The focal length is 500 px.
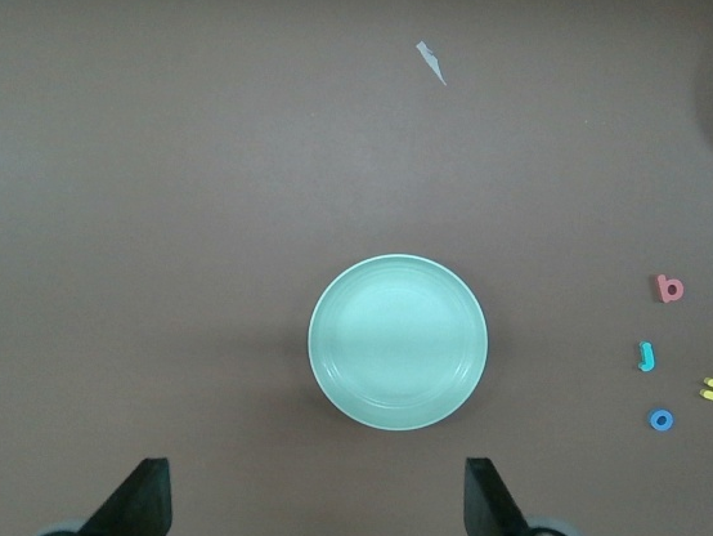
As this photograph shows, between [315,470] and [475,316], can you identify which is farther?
[315,470]

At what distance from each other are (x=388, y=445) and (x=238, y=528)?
0.210 meters

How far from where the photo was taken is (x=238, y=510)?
590 mm

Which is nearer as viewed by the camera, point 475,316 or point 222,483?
point 475,316

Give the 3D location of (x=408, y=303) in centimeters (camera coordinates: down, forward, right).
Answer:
(4.0, 56.5, 5.9)

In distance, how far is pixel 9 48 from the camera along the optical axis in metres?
0.560

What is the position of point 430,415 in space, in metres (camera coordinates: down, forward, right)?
(0.166, 0.556, 0.083)

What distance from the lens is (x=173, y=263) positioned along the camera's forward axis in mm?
573

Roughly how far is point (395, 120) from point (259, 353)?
307 millimetres

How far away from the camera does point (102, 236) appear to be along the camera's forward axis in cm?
57.2

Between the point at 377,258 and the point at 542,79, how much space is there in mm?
267

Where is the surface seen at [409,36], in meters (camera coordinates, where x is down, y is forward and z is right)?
(-0.253, 0.551, 0.058)

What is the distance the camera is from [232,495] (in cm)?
58.9

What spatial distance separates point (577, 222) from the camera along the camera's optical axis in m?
0.561

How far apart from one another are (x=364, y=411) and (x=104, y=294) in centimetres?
33.1

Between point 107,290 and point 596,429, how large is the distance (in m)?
0.593

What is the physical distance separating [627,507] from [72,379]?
26.57 inches

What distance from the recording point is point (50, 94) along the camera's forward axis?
0.563 metres

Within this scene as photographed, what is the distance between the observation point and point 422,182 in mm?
561

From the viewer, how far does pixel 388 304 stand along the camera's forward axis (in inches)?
22.27
